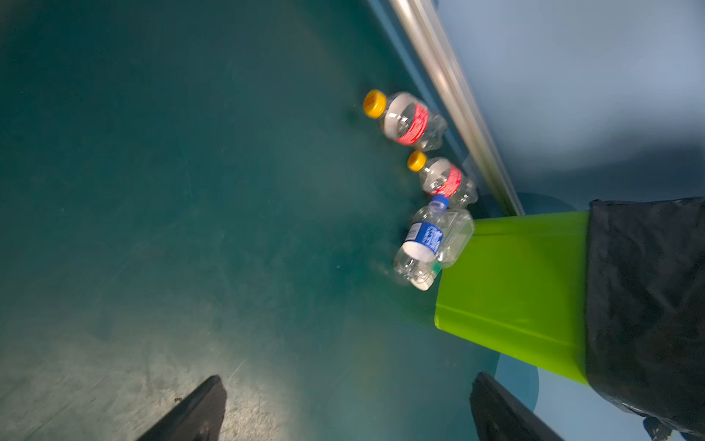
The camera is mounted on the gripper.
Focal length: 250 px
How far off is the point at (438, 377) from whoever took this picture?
548 millimetres, roughly.
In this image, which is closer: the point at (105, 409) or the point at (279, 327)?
the point at (105, 409)
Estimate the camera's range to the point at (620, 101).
351 millimetres from the camera.
